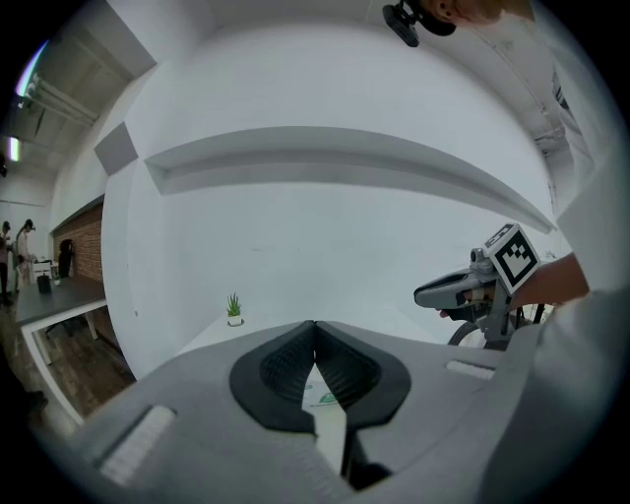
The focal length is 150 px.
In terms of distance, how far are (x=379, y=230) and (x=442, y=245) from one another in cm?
39.8

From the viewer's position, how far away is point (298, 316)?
620 mm

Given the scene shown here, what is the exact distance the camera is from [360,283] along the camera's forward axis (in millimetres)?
635

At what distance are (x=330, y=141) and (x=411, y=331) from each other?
0.820 metres

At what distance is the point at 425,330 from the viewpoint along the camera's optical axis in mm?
675

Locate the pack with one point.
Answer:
(325,397)

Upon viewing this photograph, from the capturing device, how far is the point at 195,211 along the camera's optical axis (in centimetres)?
59.5

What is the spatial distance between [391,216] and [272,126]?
0.619 meters

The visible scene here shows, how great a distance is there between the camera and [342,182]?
2.030 feet

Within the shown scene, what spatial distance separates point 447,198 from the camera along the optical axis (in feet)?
2.109

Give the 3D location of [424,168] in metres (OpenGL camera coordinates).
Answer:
(0.593, 0.438, -0.632)

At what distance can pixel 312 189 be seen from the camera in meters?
0.614

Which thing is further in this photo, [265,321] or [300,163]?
[300,163]

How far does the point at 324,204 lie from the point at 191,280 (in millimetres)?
738

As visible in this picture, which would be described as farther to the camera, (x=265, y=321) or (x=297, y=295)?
(x=297, y=295)

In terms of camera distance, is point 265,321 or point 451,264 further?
point 451,264

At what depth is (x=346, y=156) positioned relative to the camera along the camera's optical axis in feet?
2.015

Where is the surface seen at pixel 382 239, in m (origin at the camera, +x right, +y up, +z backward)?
(0.306, 0.046, -0.633)
